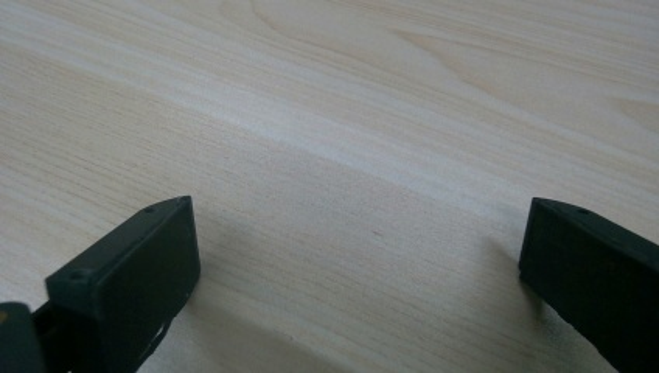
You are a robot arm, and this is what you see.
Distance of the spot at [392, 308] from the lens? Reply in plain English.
The spot at [392, 308] lies at roughly 0.094 m from the camera.
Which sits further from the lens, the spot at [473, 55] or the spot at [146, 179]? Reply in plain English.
From the camera's viewpoint, the farther of the spot at [146, 179] and the spot at [473, 55] is the spot at [473, 55].
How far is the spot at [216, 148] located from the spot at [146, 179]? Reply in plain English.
The real-world distance between the spot at [216, 148] and the spot at [146, 179] is approximately 0.025 m.
